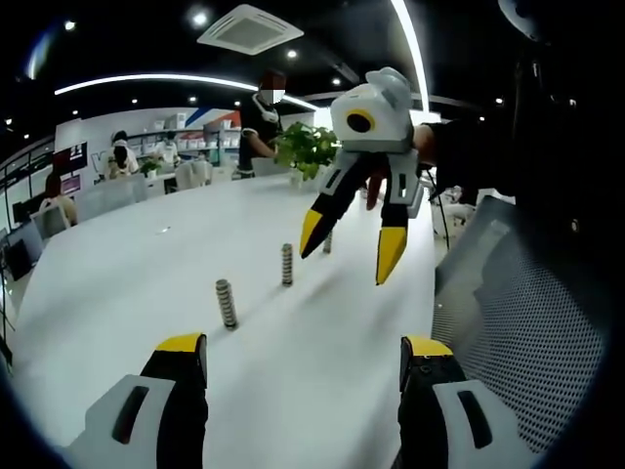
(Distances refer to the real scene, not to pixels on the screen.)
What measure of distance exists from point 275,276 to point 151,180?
10.958 feet

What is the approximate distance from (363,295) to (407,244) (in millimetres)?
223

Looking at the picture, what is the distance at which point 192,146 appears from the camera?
13.710 feet

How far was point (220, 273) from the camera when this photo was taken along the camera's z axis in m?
0.291

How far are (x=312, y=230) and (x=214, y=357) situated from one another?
0.521 feet

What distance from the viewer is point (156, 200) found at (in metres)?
0.812

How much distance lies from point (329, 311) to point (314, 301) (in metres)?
0.024

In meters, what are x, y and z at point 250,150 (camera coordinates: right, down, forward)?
(-0.465, -0.726, 1.484)

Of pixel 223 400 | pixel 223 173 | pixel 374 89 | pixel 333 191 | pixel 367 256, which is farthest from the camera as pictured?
pixel 223 173

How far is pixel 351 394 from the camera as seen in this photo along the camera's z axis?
0.432ft

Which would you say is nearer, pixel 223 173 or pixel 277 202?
pixel 277 202

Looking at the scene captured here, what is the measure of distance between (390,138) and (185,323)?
0.930ft

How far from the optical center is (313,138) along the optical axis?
0.810m

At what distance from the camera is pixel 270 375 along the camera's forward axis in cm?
14.7

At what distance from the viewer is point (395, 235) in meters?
0.161

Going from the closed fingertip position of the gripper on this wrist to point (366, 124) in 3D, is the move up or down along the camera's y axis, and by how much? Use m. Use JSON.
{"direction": "up", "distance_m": 0.165}

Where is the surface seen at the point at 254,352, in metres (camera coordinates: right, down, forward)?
(-0.051, 0.102, 0.170)

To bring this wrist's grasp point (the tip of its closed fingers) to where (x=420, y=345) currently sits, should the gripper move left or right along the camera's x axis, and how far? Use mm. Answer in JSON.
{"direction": "right", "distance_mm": 54}

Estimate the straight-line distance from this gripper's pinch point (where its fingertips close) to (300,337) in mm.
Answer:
84

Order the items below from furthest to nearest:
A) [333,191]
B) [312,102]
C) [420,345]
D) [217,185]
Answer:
[312,102] → [217,185] → [333,191] → [420,345]

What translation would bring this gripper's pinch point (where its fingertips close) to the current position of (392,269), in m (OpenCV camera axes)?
(0.065, -0.037, 0.046)

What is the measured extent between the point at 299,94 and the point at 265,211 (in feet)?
19.099

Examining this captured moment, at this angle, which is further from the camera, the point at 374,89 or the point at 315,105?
the point at 315,105

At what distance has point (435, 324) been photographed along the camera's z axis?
220 mm

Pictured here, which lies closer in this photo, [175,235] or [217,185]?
[175,235]

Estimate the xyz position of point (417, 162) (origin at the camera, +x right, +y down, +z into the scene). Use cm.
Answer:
(10.4, -7.7, 17.0)

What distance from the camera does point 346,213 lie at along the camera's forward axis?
616 mm
